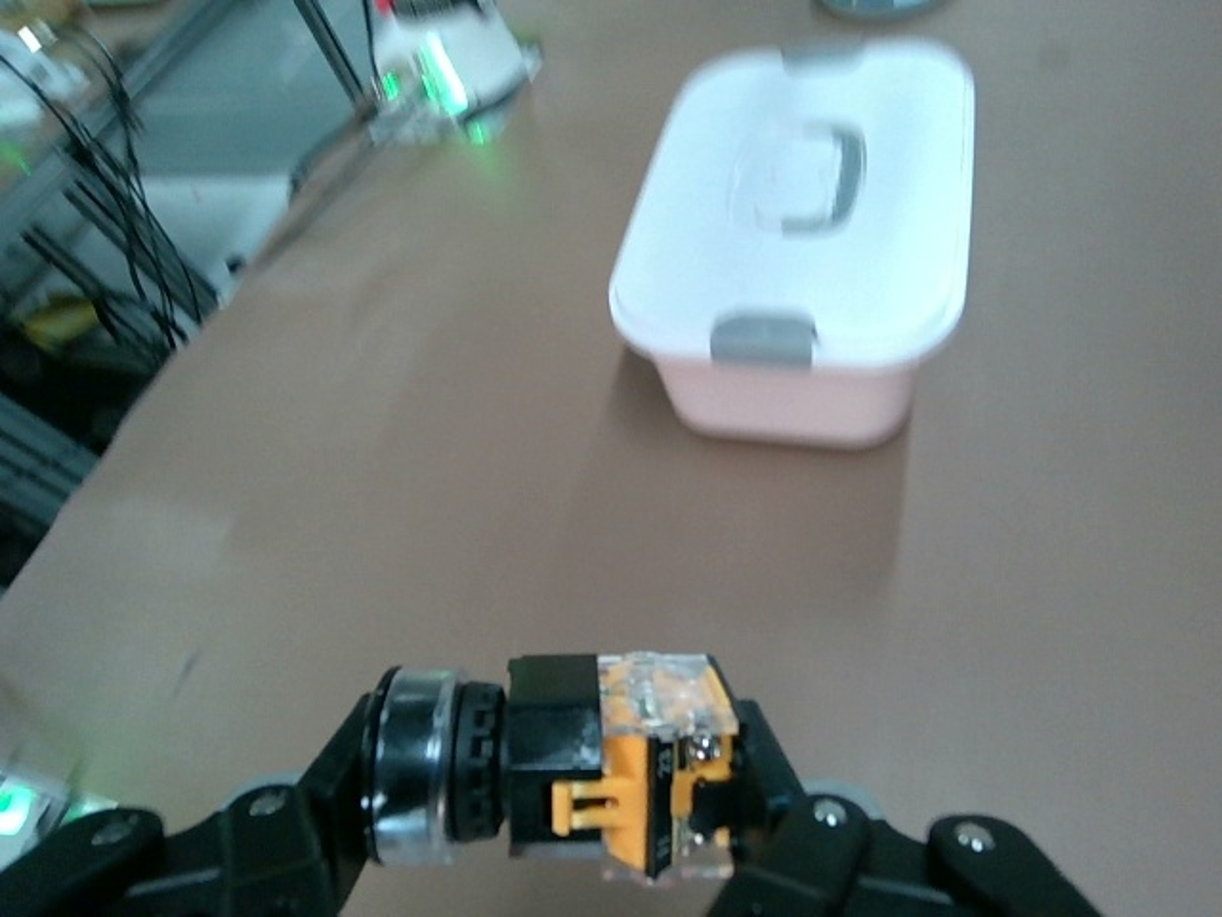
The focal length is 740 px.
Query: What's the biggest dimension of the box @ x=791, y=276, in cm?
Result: ~32.9 centimetres
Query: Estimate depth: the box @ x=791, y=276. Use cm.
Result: ~49.4 centimetres
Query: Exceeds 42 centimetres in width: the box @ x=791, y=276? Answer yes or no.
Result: no
